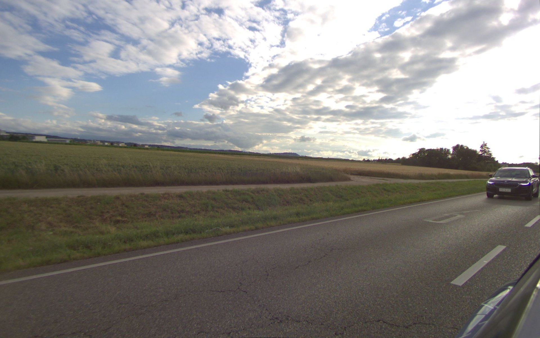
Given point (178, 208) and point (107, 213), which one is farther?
point (178, 208)

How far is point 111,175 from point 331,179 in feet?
49.6

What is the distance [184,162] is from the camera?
1984 centimetres

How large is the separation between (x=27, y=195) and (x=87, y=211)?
9.43 feet

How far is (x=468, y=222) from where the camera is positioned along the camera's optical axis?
7.69 m

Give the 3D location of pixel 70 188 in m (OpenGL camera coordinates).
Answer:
(-7.69, -0.86, -10.94)

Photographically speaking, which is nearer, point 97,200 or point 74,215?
point 74,215

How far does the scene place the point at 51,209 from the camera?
24.5ft

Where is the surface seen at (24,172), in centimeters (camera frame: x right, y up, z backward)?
(-988, -25, -1141)

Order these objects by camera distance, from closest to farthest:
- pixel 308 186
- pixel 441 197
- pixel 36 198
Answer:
pixel 36 198, pixel 441 197, pixel 308 186

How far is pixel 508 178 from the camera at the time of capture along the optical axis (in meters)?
14.3

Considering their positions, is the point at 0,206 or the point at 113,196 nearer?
the point at 0,206

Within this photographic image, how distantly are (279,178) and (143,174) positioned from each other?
834 centimetres

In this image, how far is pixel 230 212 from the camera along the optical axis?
9872mm

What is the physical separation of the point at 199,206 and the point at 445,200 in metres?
11.3

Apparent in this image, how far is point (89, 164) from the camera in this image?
45.6 feet

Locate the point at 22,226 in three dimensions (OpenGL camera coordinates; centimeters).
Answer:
(-575, -137, -659)

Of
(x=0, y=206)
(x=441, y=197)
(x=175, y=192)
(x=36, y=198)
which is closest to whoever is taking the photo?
(x=0, y=206)

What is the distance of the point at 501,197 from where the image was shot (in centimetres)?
1502

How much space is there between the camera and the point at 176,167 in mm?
16634

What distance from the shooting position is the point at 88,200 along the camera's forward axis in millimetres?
8357

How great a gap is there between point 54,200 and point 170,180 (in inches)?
236

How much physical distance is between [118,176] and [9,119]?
750 cm
